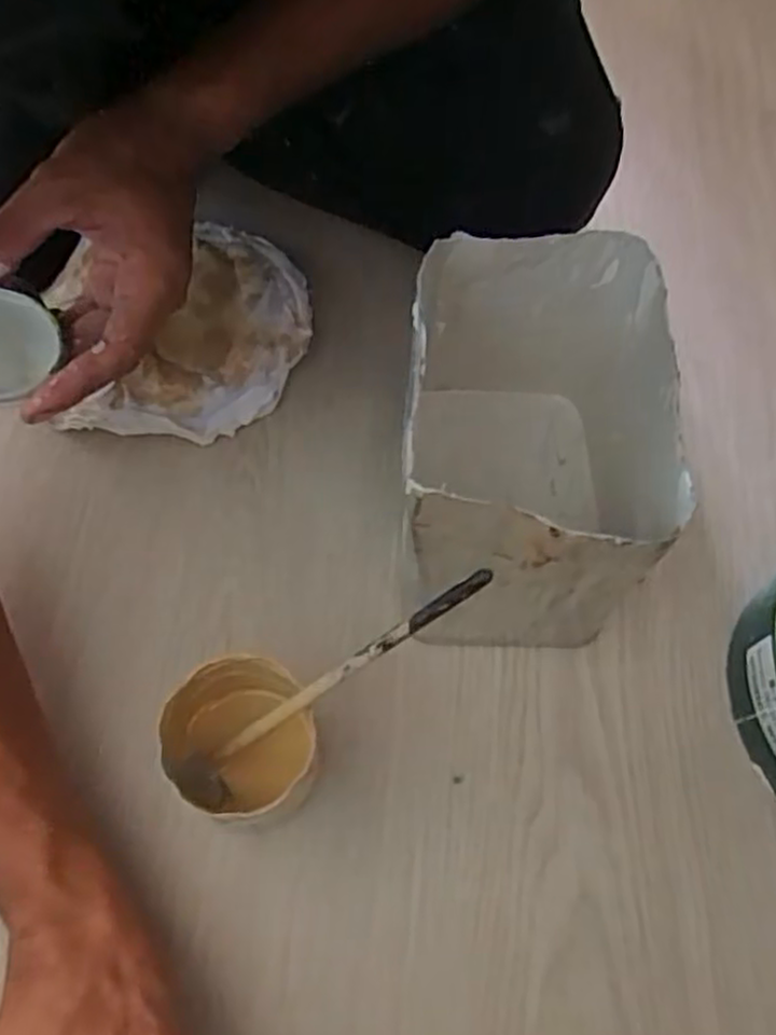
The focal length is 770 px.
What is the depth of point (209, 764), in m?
0.304
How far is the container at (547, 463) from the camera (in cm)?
38.5
